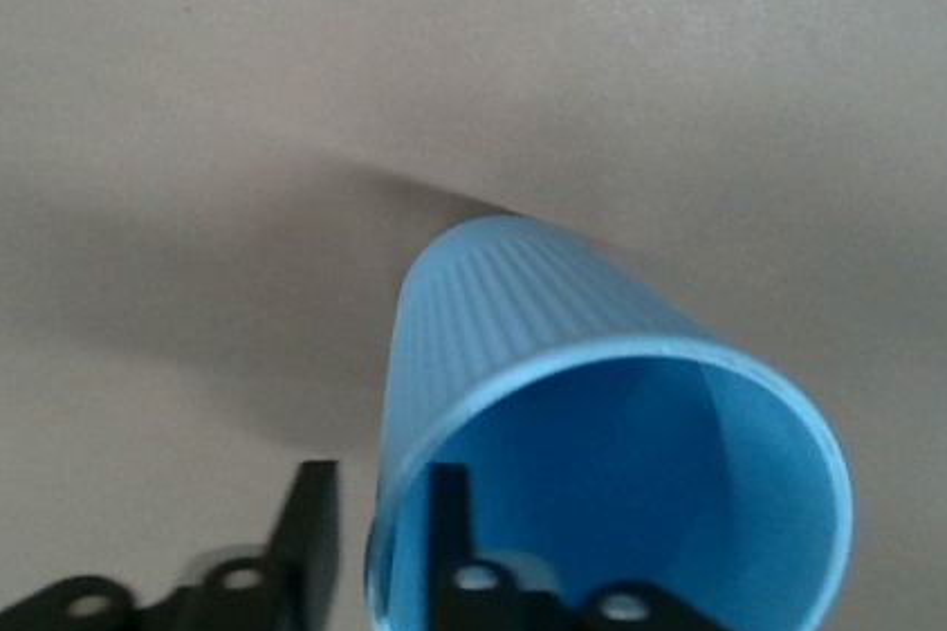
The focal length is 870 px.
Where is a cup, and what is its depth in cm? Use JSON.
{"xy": [631, 447], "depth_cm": 20.4}
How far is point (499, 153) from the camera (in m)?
0.224
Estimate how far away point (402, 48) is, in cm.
21.3
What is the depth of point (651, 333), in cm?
13.3
